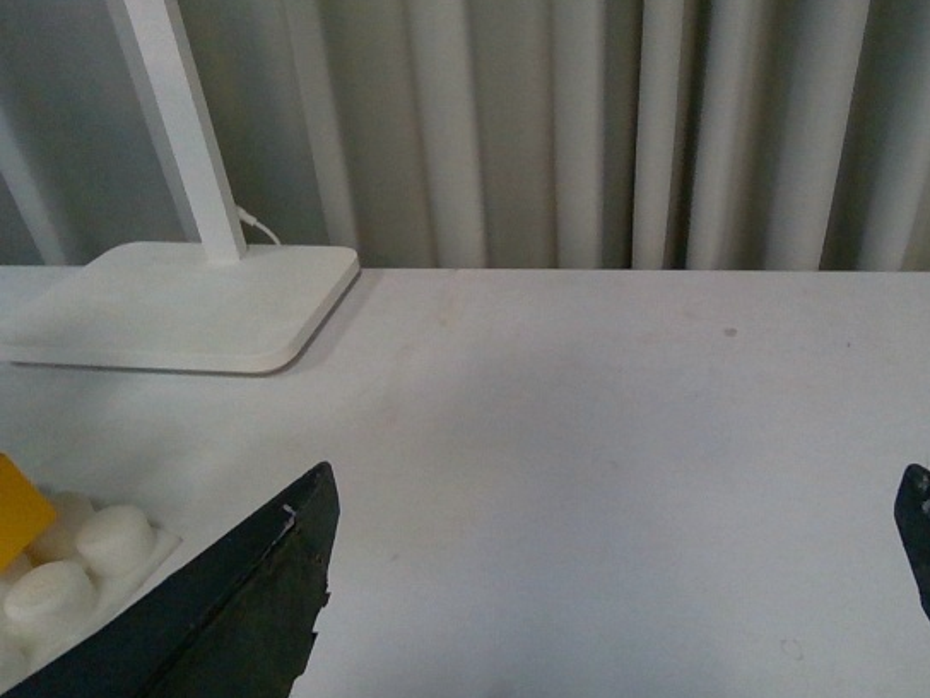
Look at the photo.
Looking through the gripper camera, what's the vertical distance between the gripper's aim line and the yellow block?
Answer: Down 4.8in
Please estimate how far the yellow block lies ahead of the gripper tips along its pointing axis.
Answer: 4.4in
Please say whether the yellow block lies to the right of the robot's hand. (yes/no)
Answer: No
